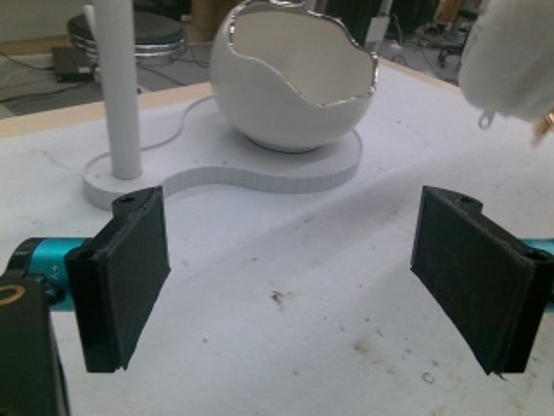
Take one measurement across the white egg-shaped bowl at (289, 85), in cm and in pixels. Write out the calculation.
True size ≈ 12.6 cm
Edges: (215, 38), (363, 115)
Size in the image = √((363 - 215)² + (115 - 38)²) = 167 px
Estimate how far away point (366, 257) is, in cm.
24.8
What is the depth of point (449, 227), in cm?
9.3
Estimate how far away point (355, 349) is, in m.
0.192
